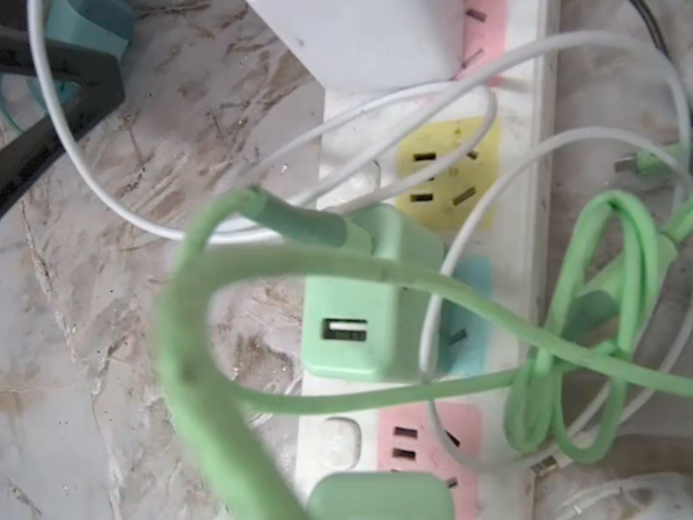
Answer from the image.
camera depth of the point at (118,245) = 28.4 centimeters
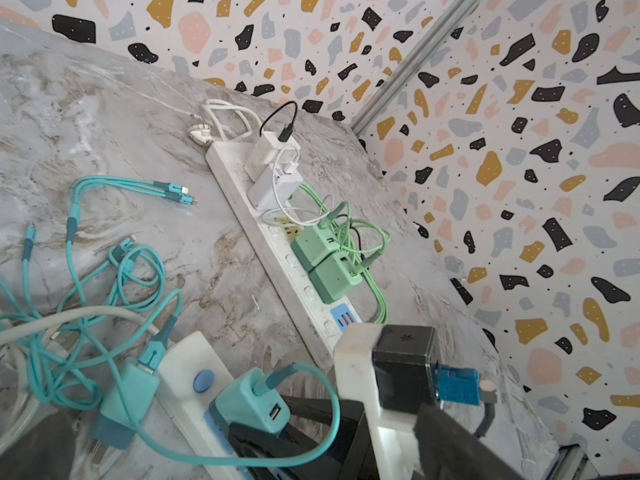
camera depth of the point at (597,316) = 70.3 centimeters
